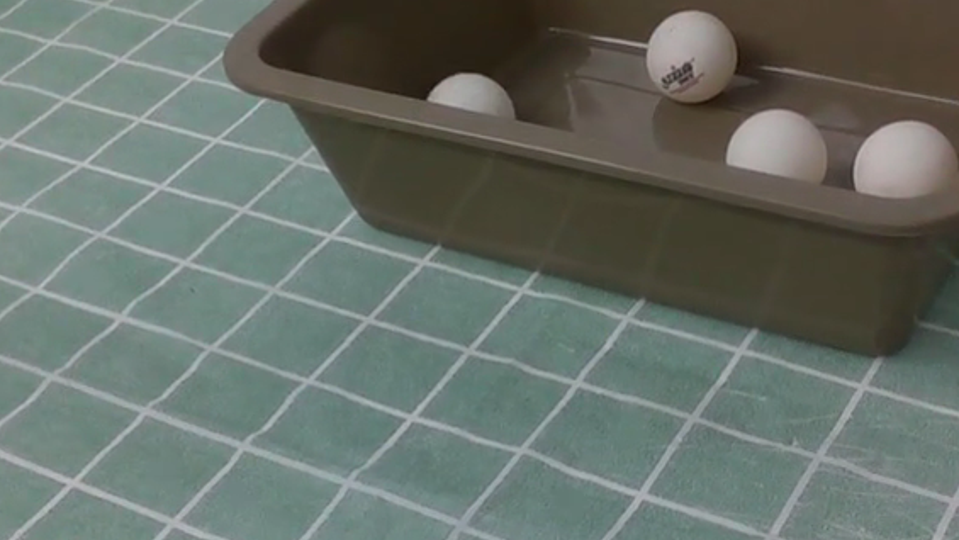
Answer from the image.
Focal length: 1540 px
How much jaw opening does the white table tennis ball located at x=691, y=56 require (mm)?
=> 40 millimeters
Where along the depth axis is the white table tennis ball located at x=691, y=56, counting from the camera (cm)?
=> 68.2 centimeters
